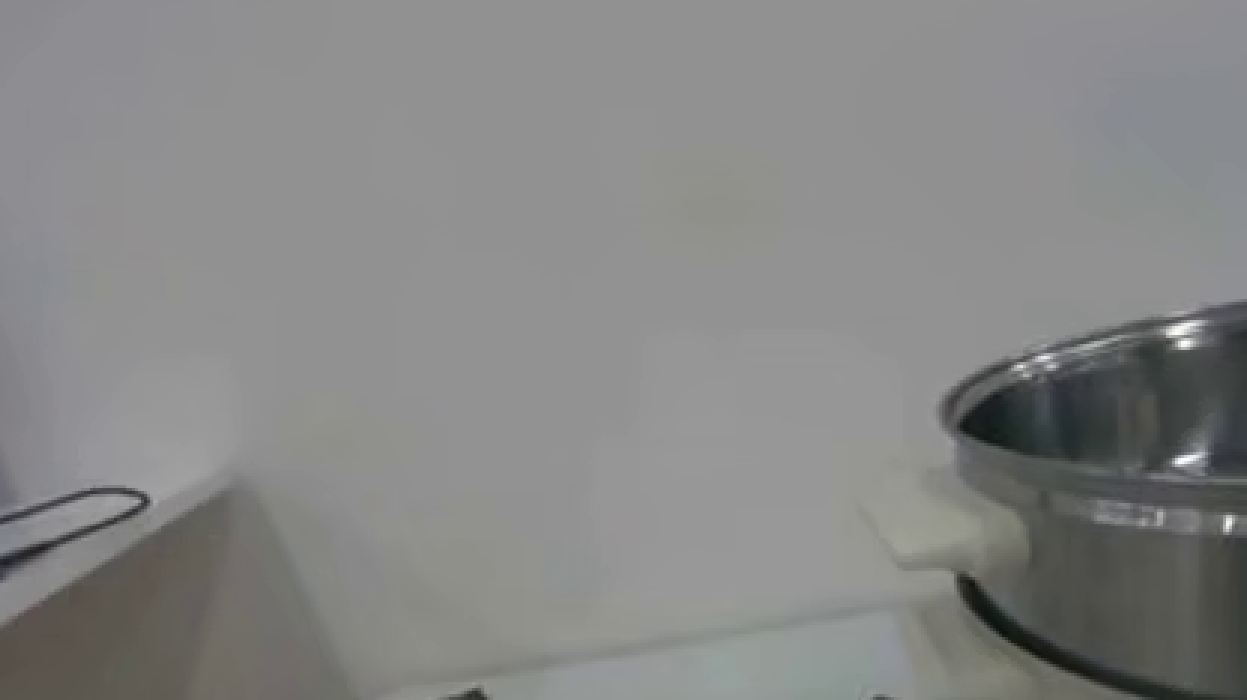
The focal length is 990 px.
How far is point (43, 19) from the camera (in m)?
0.71
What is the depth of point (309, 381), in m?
0.75
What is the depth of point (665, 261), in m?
0.71
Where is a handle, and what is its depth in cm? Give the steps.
Pixel: (943, 530)
Edges: (868, 522), (1021, 522)
Apparent size = 1021 − 868 = 153 px
Real size ≈ 5.9 cm
Distance = focal length × real size ÷ apparent size = 990 × 5.9 ÷ 153 = 38.2 cm
